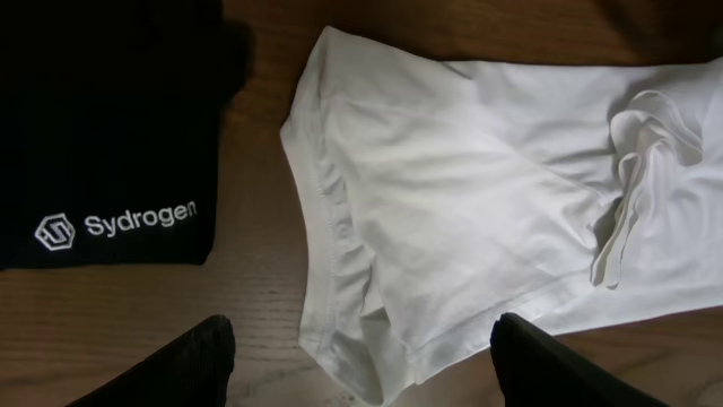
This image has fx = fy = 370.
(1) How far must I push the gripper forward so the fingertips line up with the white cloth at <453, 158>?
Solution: 197 millimeters
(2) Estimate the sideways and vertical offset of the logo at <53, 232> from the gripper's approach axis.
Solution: left 181 millimeters / down 36 millimeters
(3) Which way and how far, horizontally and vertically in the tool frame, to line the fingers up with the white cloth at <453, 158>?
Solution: right 69 millimeters / down 21 millimeters
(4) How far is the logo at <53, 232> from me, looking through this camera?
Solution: 212 millimeters
